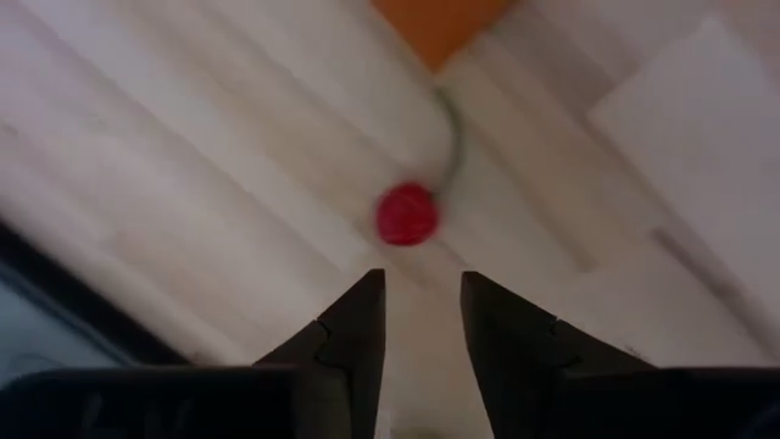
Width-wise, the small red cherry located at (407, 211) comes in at 23 millimeters.
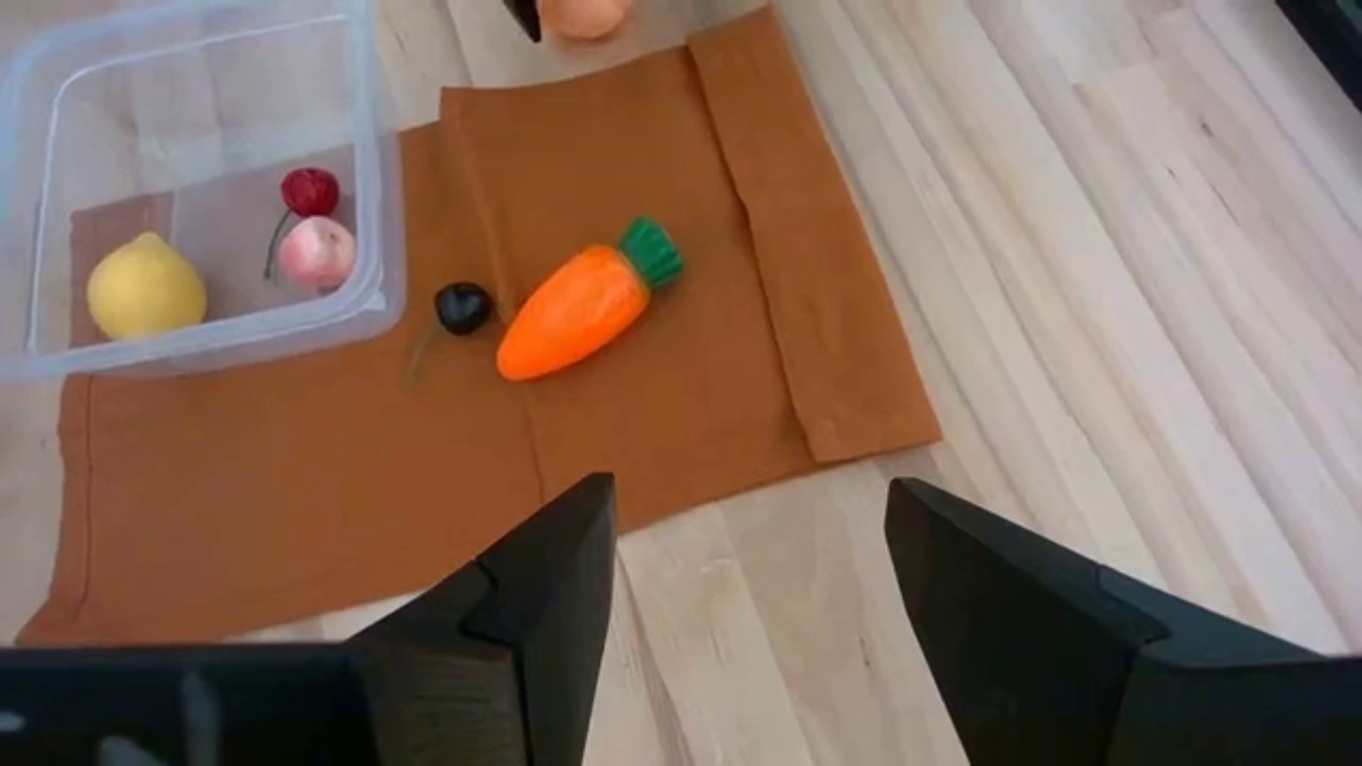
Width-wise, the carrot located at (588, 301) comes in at 38 millimeters.
